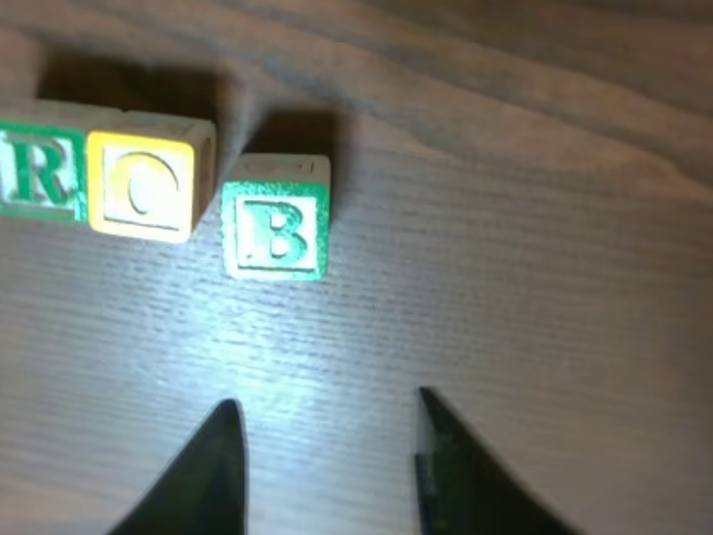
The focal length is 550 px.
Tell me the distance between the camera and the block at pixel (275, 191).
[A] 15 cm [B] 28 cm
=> A
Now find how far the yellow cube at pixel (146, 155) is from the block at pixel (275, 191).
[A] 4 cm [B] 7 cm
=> A
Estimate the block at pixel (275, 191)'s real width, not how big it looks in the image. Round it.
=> 3 cm
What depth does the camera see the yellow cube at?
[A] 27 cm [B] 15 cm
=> B
